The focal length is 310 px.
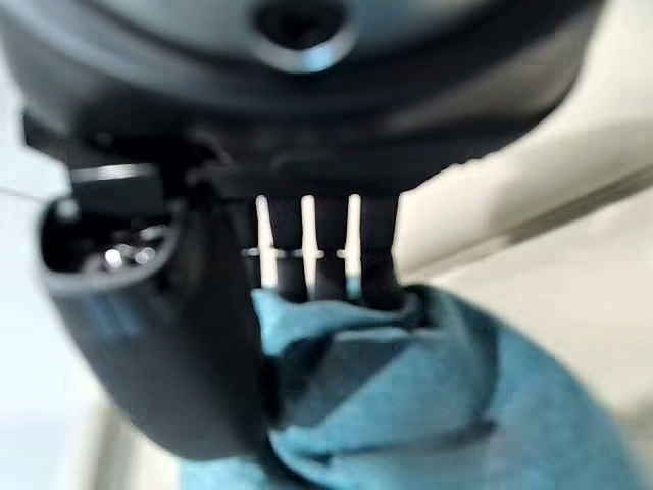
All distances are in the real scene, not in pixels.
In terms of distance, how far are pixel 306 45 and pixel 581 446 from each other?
0.130 metres

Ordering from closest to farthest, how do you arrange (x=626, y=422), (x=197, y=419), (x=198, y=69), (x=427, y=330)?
(x=198, y=69), (x=197, y=419), (x=427, y=330), (x=626, y=422)

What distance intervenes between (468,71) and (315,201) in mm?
76

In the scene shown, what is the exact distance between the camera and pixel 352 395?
0.087 m

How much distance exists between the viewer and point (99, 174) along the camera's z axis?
0.050m

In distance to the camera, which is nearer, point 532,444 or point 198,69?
point 198,69

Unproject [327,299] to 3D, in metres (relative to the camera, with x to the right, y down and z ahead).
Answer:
(0.001, 0.019, 0.132)

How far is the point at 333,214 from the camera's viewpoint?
0.126m

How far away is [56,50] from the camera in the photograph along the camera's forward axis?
0.138 ft

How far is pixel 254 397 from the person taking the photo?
0.253 ft

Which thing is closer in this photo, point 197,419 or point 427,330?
point 197,419

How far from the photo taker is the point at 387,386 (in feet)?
0.288

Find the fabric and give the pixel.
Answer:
(439, 398)

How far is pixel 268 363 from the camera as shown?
0.293ft

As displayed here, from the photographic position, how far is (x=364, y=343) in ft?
0.304

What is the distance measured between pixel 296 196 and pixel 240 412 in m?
0.054

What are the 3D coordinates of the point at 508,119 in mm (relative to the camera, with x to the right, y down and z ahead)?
(35, -26, 59)
